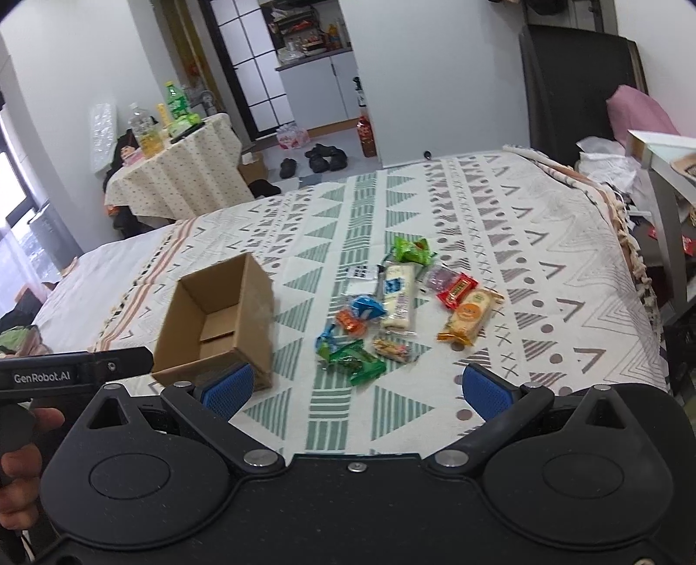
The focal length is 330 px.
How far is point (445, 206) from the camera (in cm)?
61.4
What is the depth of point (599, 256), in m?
0.382
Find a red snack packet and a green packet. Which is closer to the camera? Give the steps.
Red snack packet: at (450, 297), depth ~ 42.3 cm
Green packet: at (363, 367), depth ~ 37.2 cm
Depths: 37.2 < 42.3
Closer to the camera: green packet
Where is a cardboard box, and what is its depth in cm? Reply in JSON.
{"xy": [218, 318], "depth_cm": 52.8}
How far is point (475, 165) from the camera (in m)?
0.702
